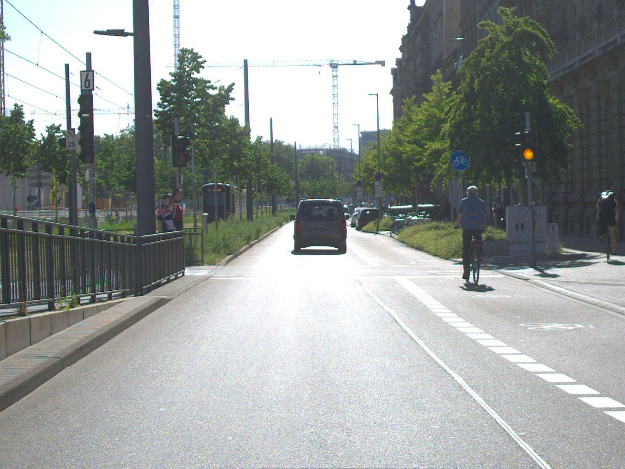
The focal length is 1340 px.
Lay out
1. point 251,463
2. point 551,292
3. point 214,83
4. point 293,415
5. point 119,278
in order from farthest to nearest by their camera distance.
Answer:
point 214,83
point 551,292
point 119,278
point 293,415
point 251,463

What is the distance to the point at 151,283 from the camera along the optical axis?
2182 cm

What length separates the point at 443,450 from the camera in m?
8.24

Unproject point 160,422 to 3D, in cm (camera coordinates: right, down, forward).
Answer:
(-105, 129, 928)

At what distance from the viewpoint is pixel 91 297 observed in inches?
654

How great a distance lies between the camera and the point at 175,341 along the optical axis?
14.6 meters

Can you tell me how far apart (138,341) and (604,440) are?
7.05 m

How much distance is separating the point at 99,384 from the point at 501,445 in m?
4.06

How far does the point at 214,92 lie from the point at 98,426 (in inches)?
1254

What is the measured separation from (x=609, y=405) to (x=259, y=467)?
349cm

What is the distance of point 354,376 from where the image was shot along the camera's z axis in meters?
11.6

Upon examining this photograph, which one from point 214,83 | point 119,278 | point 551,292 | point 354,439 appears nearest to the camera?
point 354,439

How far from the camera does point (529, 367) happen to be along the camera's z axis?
1236 centimetres

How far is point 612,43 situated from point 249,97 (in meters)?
12.4

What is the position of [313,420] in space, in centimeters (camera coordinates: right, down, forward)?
(0, 129, 934)

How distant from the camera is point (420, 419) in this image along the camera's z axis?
9401 millimetres

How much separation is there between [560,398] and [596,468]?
107 inches

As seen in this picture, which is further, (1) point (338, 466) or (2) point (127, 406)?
(2) point (127, 406)

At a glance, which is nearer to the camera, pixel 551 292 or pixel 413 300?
pixel 413 300

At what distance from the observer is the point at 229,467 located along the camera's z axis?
777 cm

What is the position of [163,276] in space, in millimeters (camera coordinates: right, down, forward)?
(-2585, 716, 23261)

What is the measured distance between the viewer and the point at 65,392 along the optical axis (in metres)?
10.7

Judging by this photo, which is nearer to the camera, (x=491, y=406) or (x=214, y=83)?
(x=491, y=406)
